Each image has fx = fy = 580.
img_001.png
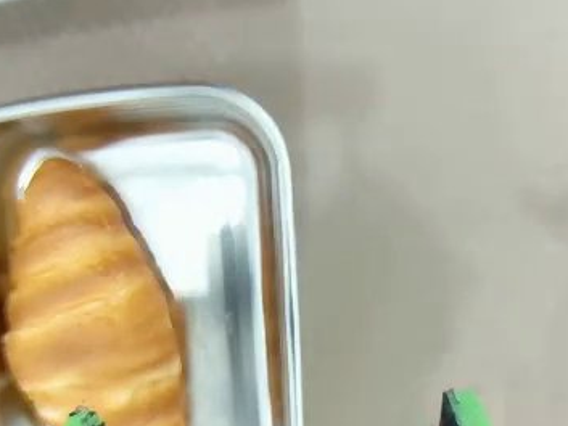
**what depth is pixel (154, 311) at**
22 cm

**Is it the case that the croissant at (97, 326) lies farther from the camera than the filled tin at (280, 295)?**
No

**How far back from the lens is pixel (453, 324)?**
25 cm

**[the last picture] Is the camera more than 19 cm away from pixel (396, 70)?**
Yes

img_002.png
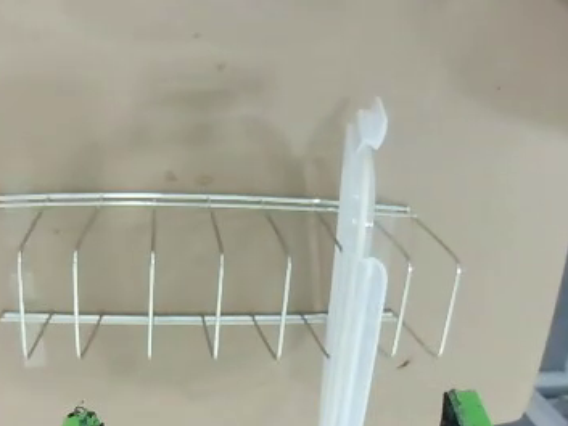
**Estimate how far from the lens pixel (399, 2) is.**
40 cm

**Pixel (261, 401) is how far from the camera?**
44 cm

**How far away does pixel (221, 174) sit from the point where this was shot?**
40 cm

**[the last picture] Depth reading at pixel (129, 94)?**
38 cm

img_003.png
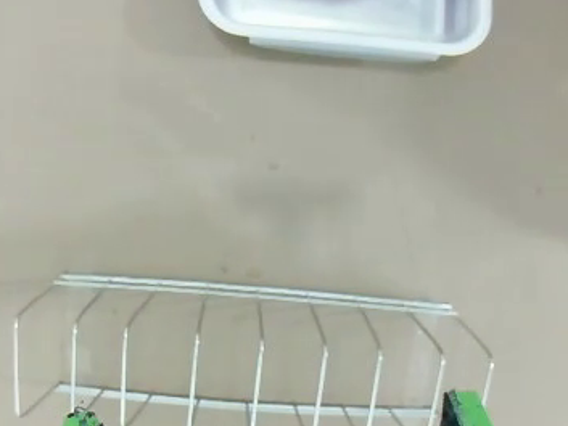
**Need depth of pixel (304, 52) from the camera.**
42 cm

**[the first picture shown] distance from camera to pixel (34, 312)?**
21 cm

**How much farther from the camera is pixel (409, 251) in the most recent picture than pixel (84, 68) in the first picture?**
18 cm

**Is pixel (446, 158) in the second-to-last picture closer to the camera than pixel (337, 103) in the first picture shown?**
No

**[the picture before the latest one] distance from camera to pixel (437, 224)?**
43 cm

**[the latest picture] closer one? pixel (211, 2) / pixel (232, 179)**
Pixel (211, 2)

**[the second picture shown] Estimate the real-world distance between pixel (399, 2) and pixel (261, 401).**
32 cm

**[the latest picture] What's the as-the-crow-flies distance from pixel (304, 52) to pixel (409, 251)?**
17 cm

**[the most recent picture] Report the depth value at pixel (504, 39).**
43 cm

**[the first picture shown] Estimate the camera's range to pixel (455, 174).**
24 cm

